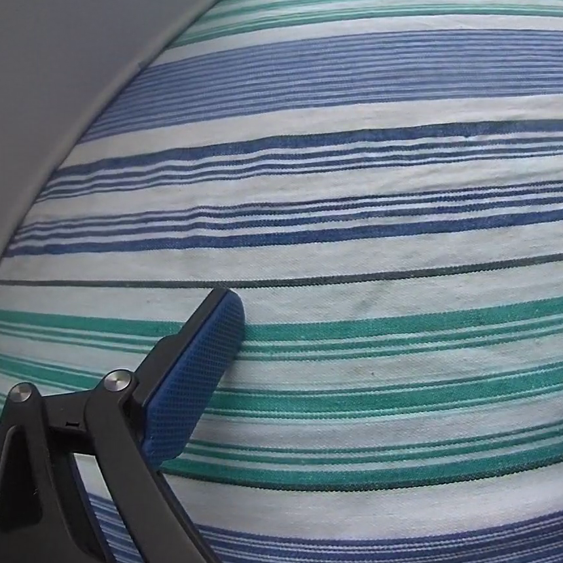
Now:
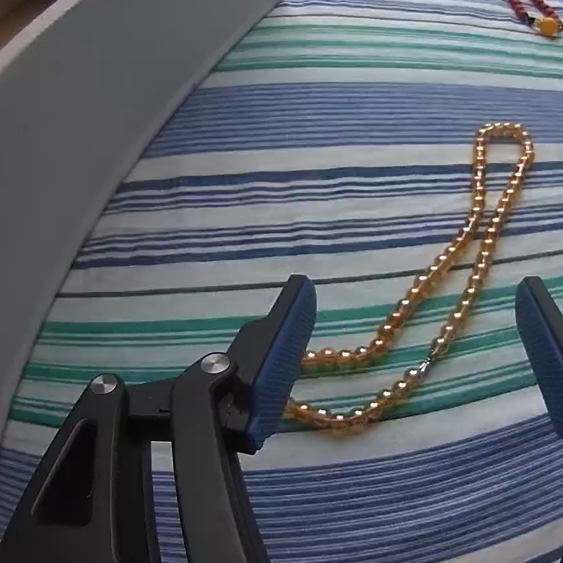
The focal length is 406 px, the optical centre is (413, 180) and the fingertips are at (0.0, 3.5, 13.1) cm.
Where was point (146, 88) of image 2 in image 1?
[75, 69]
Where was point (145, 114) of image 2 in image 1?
[77, 97]
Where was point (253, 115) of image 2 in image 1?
[191, 87]
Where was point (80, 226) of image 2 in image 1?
[8, 215]
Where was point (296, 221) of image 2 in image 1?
[196, 205]
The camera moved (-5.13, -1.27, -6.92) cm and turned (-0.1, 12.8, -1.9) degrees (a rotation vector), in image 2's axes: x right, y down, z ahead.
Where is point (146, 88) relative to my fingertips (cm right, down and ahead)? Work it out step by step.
Match in image 1: (75, 69)
Lens distortion: too large to triangulate
Depth ≈ 16.5 cm
Right of the camera ≈ -13.1 cm
Down from the camera ≈ -4.6 cm
From the fingertips = (right, down, depth) - fingertips = (-13.1, -4.6, 16.5) - (0.0, 3.5, 13.1) = (-13.1, -8.1, 3.4) cm
Is that point where the fingertips would close? no
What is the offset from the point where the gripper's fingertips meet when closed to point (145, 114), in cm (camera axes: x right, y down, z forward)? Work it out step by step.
Match in image 1: (77, 97)
Lens distortion: too large to triangulate
Depth ≈ 17.1 cm
Right of the camera ≈ -13.5 cm
Down from the camera ≈ -3.4 cm
From the fingertips = (right, down, depth) - fingertips = (-13.5, -3.4, 17.1) - (0.0, 3.5, 13.1) = (-13.5, -6.9, 4.0) cm
Is that point where the fingertips would close? no
